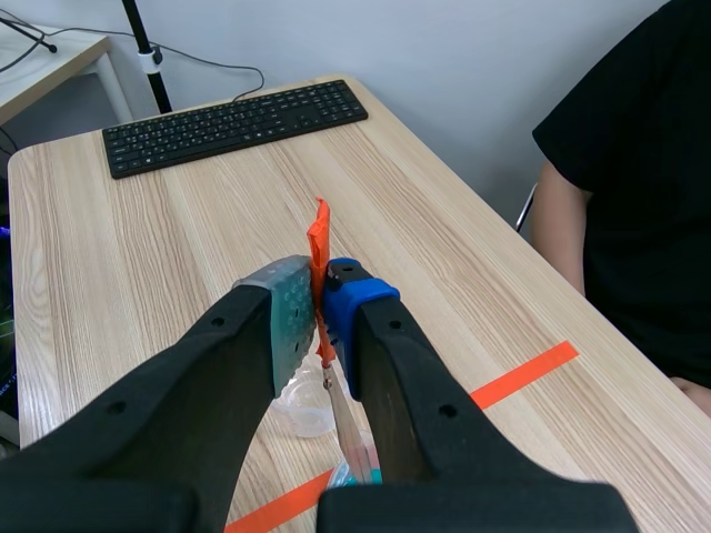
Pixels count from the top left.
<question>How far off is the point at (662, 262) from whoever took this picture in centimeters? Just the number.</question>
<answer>57.1</answer>
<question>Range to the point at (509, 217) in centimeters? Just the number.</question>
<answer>105.1</answer>
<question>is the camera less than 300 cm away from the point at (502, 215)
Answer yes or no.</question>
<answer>yes</answer>
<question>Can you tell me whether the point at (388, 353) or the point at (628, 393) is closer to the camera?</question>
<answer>point at (388, 353)</answer>
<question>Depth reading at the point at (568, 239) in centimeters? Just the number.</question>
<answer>66.3</answer>
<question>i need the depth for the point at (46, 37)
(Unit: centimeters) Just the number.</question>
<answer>92.6</answer>
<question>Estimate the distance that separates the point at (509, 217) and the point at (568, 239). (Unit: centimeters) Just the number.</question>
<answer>39.7</answer>
